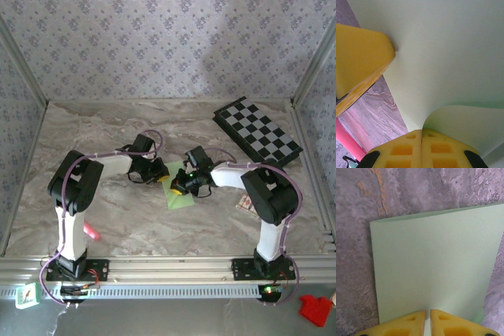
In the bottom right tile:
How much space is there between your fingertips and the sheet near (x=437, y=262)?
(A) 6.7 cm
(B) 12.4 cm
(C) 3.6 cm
C
